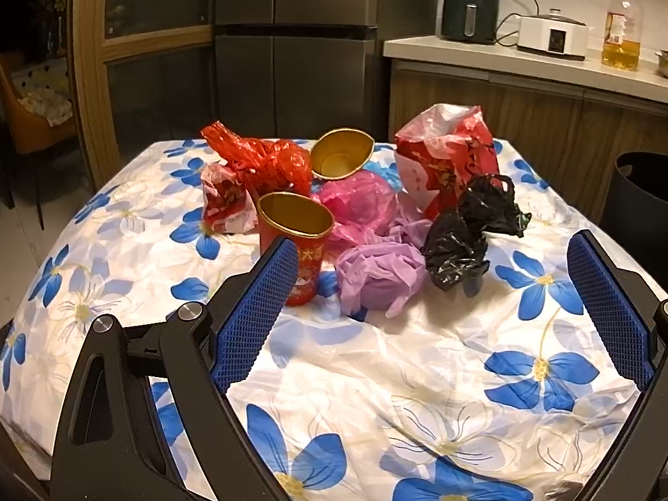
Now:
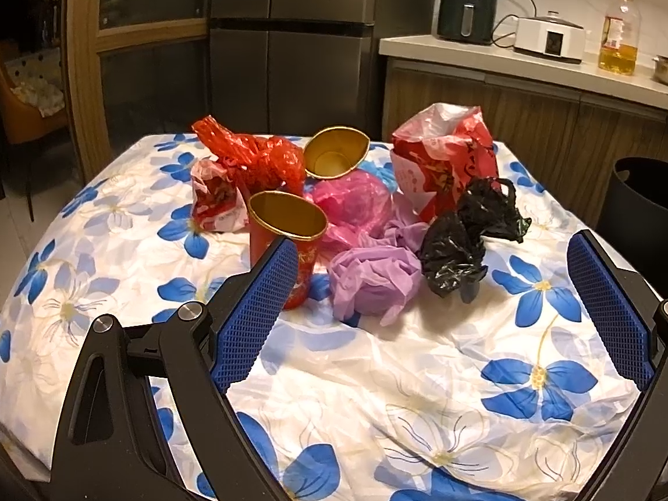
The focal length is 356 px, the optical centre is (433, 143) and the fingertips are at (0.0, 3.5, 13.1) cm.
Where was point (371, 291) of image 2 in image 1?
[376, 285]
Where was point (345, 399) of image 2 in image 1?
[353, 390]
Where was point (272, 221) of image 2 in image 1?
[281, 221]
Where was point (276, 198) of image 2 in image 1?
[284, 199]
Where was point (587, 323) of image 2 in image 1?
[588, 318]
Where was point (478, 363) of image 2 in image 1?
[482, 355]
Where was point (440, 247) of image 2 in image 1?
[442, 242]
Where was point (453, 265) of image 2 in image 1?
[455, 259]
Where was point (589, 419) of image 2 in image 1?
[591, 410]
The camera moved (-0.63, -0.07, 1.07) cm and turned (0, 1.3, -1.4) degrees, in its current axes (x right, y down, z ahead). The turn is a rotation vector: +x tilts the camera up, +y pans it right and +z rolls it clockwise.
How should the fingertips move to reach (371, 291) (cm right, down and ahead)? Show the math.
Match in image 1: (376, 285)
Lens distortion: small
Corrected for the turn = (376, 285) rotated by (0, -1.3, 1.4) degrees = (364, 284)
Shift in x = 364 - 371 = -7 px, too small to triangulate
Depth ≈ 26.2 cm
Right of the camera ≈ -5.0 cm
Down from the camera ≈ 11.8 cm
From the fingertips = (right, down, depth) - fingertips = (-5.0, 11.8, 26.2) - (0.0, 3.5, 13.1) = (-5.0, 8.3, 13.1) cm
Is that point where the fingertips would close? no
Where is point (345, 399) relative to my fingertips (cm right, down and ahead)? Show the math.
Match in image 1: (353, 390)
Lens distortion: too large to triangulate
Depth ≈ 19.8 cm
Right of the camera ≈ -6.2 cm
Down from the camera ≈ 18.2 cm
From the fingertips = (right, down, depth) - fingertips = (-6.2, 18.2, 19.8) - (0.0, 3.5, 13.1) = (-6.2, 14.7, 6.7) cm
Is that point where the fingertips would close? no
